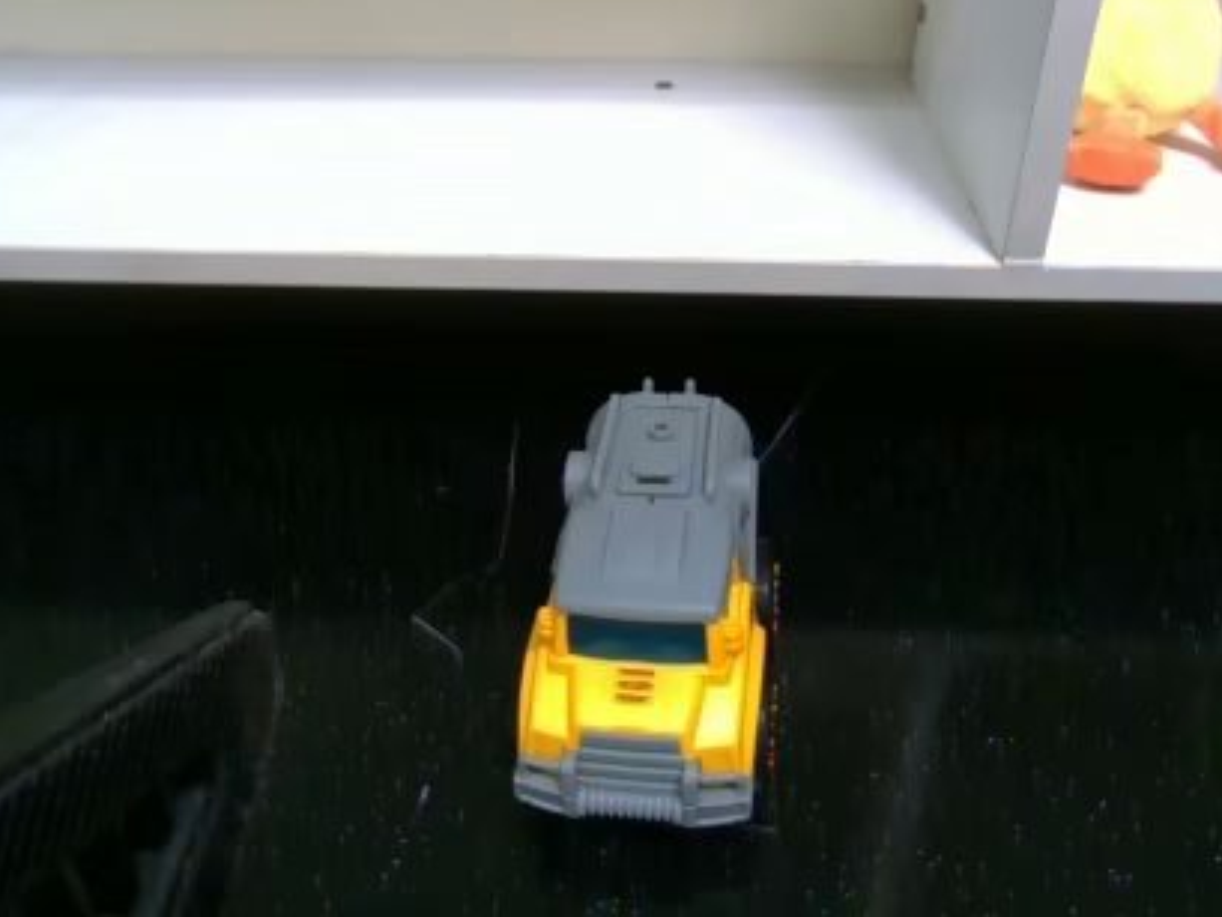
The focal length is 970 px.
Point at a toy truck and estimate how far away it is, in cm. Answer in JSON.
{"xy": [640, 622], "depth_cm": 22.1}
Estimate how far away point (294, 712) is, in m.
0.273
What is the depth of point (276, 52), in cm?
46.4
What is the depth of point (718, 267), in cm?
29.7
